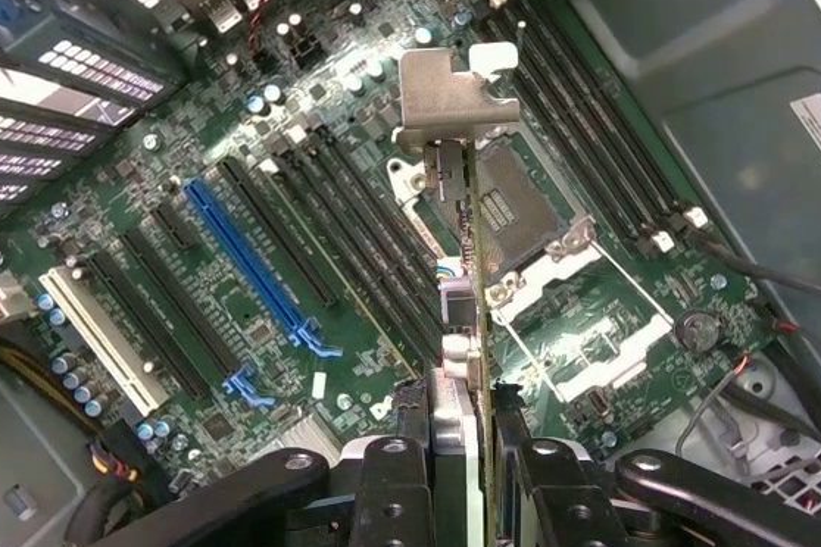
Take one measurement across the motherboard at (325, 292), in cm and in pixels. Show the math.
Actual size ≈ 30.5 cm
Edges: (135, 431), (618, 80)
Size in pixels = sqrt((618 - 135)^2 + (431 - 80)^2) = 597 px
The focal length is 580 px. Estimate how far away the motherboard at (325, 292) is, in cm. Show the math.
Distance from the camera = focal length * actual size / size in pixels = 580 * 30.5 / 597 = 29.6 cm
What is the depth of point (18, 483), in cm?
24.6
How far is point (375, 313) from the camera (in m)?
0.29
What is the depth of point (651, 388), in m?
0.30
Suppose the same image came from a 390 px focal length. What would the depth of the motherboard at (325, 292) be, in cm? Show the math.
Distance from the camera = focal length * actual size / size in pixels = 390 * 30.5 / 597 = 19.9 cm
